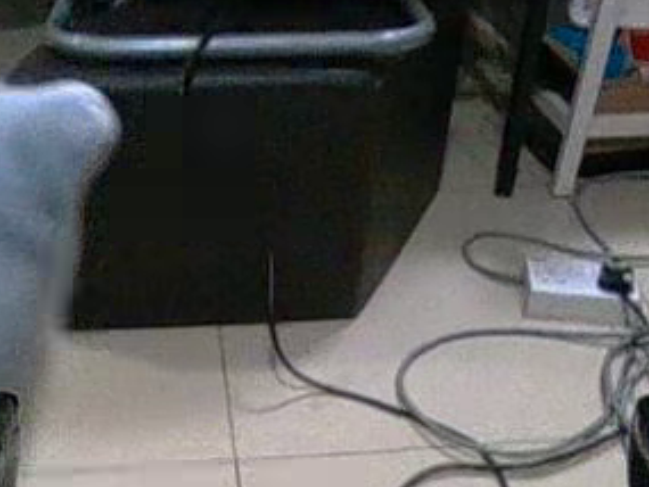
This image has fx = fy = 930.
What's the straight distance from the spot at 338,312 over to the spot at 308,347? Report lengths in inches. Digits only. 2.5
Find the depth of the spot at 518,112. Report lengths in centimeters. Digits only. 128.8
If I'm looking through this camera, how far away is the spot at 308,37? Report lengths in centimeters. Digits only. 91.8
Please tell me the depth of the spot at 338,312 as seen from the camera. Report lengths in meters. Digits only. 1.066
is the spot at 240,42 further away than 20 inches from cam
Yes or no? Yes
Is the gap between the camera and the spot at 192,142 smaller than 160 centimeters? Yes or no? Yes
